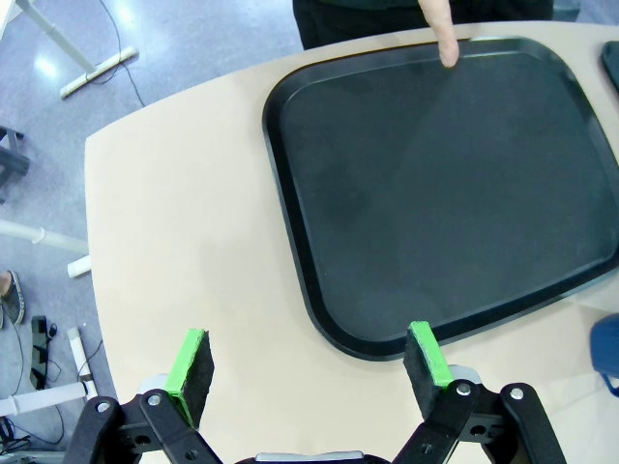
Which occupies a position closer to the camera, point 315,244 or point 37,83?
point 315,244

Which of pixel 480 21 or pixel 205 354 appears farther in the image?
pixel 480 21

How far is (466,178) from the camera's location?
11.01 inches

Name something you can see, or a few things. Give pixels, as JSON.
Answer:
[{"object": "mug", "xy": [609, 353]}]

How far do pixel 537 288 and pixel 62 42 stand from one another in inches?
75.39

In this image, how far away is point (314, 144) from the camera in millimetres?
298

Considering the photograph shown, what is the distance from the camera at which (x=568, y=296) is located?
254 millimetres

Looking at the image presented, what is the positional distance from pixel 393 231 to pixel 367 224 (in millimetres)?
22

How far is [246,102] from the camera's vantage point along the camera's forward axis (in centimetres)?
31.6

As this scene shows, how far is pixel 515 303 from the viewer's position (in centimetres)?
25.4

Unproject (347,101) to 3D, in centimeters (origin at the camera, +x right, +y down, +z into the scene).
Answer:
(3.5, -12.4, 30.3)

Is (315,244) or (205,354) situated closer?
(205,354)

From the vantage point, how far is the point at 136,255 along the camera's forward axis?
11.80 inches

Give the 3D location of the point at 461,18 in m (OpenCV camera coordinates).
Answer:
(0.187, -0.268, 0.340)

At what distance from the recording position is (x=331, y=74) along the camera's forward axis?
308mm

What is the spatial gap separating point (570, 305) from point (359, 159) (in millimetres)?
238

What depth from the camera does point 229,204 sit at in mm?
299

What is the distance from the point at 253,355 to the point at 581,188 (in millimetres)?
344
